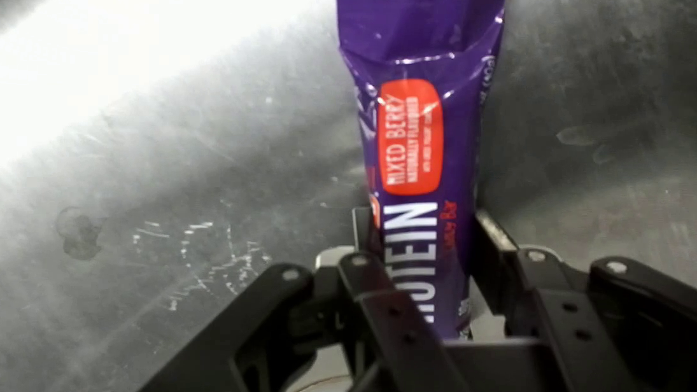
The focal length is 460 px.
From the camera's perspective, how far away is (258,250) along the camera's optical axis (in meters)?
0.19

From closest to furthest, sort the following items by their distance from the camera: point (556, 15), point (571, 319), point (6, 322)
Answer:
point (571, 319), point (556, 15), point (6, 322)

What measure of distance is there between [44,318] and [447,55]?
0.21 metres

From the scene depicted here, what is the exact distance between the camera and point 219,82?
6.53 inches

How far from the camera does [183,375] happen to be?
85mm

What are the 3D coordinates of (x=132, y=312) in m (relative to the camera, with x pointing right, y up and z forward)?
(-0.095, -0.051, 0.204)

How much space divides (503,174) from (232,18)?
0.11 meters

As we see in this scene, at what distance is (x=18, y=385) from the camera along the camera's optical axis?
0.22m

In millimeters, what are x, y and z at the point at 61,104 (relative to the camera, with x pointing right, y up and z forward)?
(-110, 35, 174)

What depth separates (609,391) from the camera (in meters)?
0.07

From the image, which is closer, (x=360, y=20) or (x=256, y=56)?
(x=360, y=20)

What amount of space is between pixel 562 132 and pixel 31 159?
201 millimetres

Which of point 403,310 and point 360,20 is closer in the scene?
point 403,310

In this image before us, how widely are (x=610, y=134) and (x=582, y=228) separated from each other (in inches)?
1.38

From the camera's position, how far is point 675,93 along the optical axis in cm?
15.2

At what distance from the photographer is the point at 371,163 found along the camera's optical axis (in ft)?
0.47

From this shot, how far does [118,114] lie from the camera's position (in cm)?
17.3

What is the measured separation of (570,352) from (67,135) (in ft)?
0.60

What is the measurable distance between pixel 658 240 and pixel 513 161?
0.06 meters

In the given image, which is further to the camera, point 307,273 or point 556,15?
point 556,15

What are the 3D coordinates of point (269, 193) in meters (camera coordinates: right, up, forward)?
(-0.031, 0.001, 0.179)

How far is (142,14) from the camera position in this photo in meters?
0.16

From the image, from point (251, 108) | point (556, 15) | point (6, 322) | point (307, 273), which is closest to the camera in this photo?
point (307, 273)
